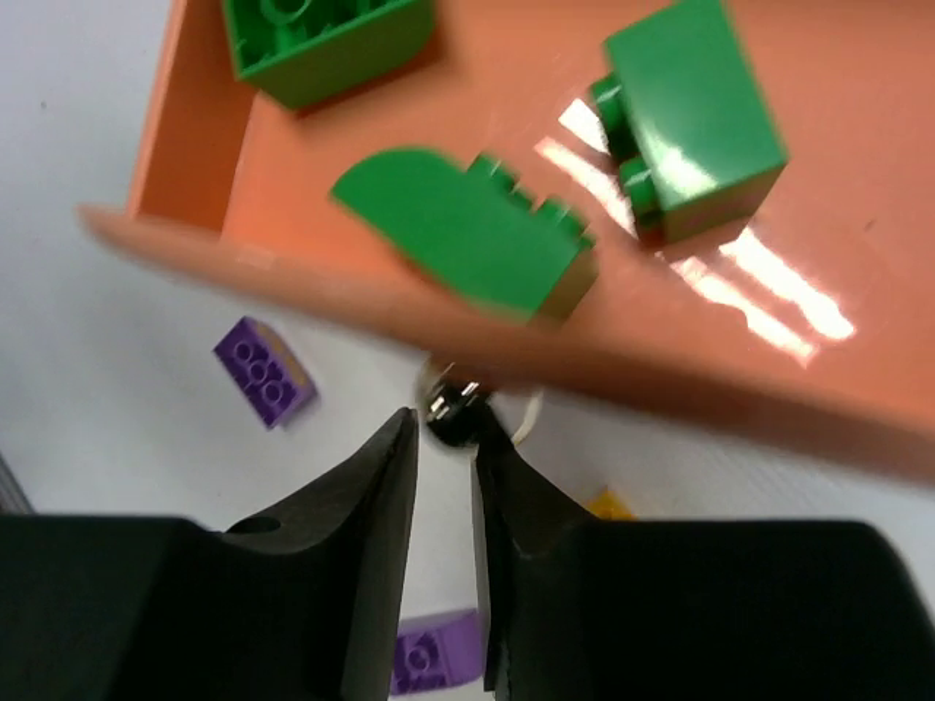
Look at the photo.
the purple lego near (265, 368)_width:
36 millimeters
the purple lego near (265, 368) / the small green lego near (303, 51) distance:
236 millimeters
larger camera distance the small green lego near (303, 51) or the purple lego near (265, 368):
the purple lego
